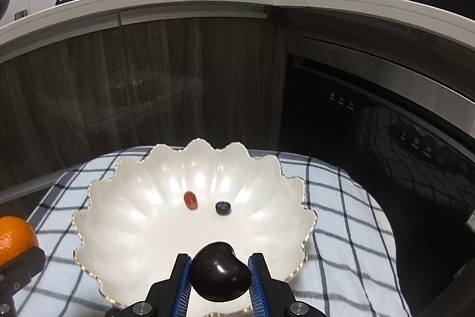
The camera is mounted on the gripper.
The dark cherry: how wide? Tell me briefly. The width of the dark cherry is 0.024m.
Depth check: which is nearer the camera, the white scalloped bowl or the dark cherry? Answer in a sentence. Of the white scalloped bowl and the dark cherry, the shallower in depth is the dark cherry.
